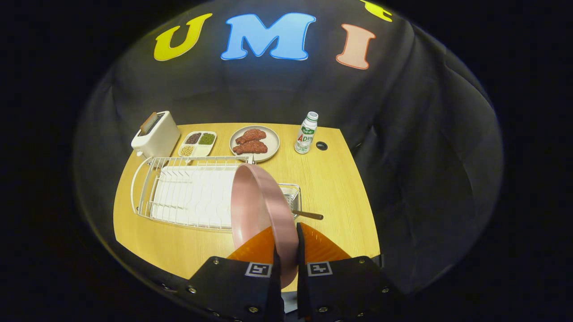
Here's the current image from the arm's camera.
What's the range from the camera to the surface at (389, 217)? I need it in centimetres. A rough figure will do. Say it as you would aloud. sixty-two centimetres
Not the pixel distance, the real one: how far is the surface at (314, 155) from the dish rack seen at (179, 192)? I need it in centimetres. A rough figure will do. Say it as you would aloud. fifty-four centimetres
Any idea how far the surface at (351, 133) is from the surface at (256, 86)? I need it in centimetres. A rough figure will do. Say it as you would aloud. sixty-three centimetres
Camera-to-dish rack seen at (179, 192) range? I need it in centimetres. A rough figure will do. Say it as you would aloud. thirty-nine centimetres
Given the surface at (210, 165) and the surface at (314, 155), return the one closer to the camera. the surface at (210, 165)
